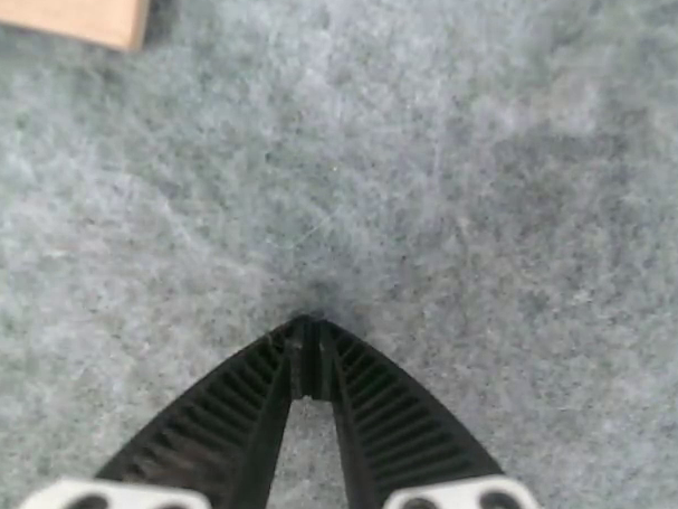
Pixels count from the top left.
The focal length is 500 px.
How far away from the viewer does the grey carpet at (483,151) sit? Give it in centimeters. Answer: Maybe 11.2 centimeters.
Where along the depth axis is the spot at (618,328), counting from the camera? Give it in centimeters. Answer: 12.6 centimeters.
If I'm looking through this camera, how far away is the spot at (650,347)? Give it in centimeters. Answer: About 12.8 centimeters from the camera.
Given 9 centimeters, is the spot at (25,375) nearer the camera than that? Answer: No
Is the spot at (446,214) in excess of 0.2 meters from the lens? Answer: No
